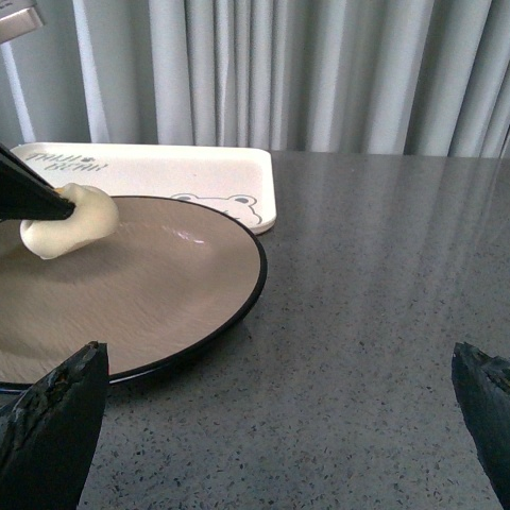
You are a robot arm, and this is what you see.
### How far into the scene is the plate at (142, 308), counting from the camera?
29.2cm

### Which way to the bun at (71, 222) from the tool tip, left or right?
left

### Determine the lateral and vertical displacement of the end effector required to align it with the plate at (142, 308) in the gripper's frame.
7.4cm to the left, 10.6cm down

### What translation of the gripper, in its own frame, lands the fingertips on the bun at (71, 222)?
12.1cm to the left, 5.1cm down, 18.4cm forward

